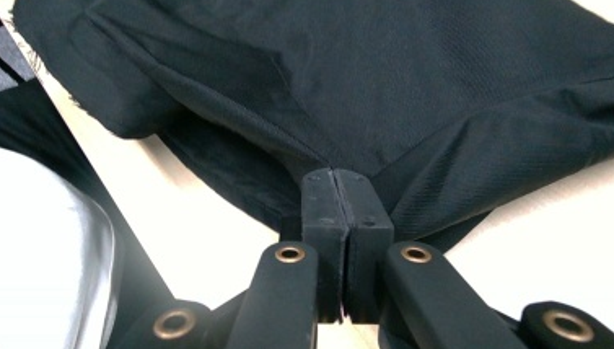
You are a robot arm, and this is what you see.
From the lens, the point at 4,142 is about 280 millimeters away.
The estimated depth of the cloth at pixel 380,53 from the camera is 204 millimeters.
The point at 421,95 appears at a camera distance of 189 millimeters.
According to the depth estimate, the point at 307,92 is 202 millimeters from the camera.
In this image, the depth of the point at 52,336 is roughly 185 millimeters.
